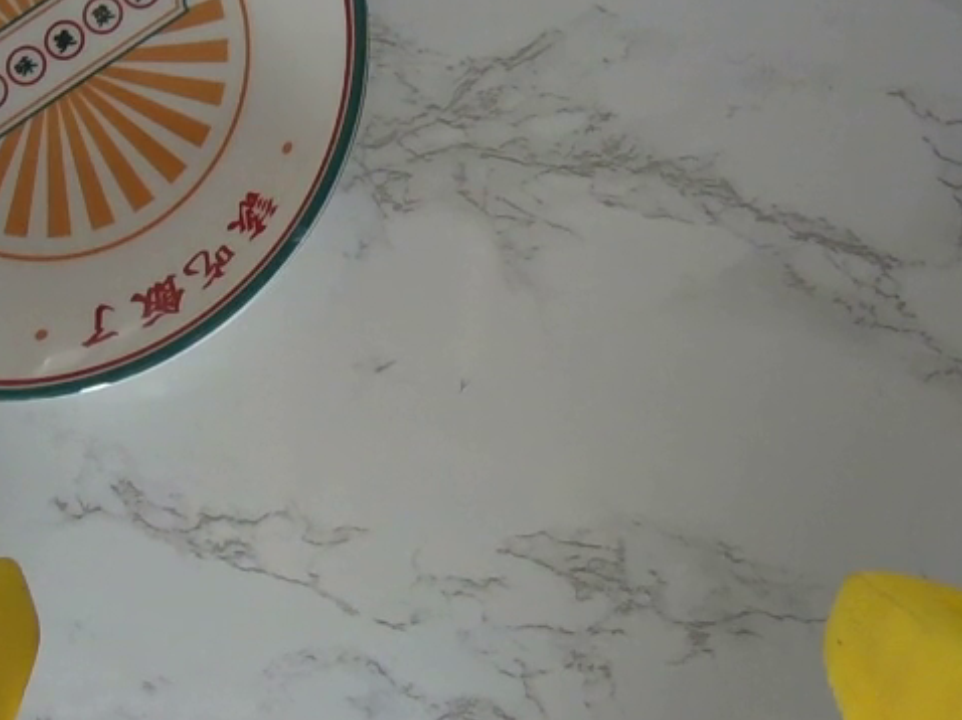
fingertips to the round lettered plate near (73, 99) along approach axis: 17.9 centimetres
TCP centering move for the round lettered plate: Left: 11.1 centimetres / up: 2.5 centimetres
